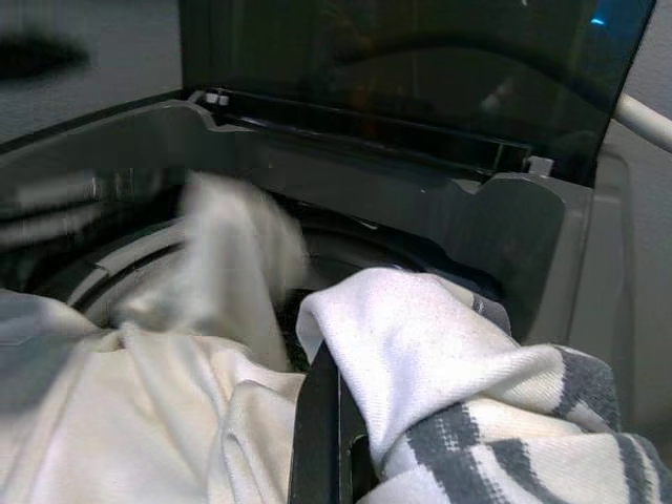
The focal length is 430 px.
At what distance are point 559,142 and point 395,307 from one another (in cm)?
31.4

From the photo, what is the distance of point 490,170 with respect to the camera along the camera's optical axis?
35.6cm

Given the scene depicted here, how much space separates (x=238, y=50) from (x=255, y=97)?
5.4 centimetres

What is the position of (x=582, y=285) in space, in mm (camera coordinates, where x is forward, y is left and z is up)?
(214, -124, -19)

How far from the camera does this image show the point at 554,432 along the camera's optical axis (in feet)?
0.197

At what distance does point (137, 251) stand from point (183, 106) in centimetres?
15.9

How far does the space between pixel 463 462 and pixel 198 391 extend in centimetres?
11.6

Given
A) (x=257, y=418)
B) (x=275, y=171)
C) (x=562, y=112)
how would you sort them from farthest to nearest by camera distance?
(x=275, y=171), (x=562, y=112), (x=257, y=418)

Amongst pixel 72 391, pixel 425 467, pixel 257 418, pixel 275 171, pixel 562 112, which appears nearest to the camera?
pixel 425 467

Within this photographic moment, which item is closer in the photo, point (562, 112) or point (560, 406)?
point (560, 406)

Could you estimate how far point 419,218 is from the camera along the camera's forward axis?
395mm

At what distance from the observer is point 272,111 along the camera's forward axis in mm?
463

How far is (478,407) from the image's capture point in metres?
0.060

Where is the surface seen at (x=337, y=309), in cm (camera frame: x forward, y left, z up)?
(8.3, 0.0, -1.2)

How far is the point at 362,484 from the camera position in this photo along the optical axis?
6.2 cm

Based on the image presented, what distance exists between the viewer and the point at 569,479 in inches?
2.13

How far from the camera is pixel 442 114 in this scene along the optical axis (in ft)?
1.221

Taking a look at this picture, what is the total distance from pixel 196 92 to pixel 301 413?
48.6 centimetres

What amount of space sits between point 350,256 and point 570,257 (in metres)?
0.232

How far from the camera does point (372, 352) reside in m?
0.071

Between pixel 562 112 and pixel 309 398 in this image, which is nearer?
pixel 309 398

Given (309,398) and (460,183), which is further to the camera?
(460,183)

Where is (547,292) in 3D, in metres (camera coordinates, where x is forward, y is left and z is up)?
(0.221, -0.110, -0.024)
